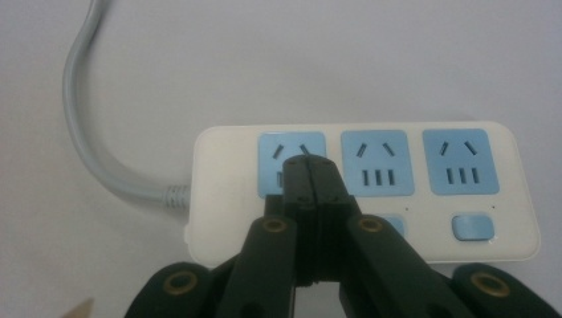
[request] quick one: does the blue switch located at (473, 225) move right or left to get to the socket located at (275, 164)?
[reply] left
[request] Is the blue switch located at (473, 225) thinner than 30 millimetres across? (yes/no)
[reply] yes
[request] If the robot picked up the socket located at (275, 164), which way would it have to carry it in the image to reach the blue switch located at (473, 225), down or up?
[reply] down
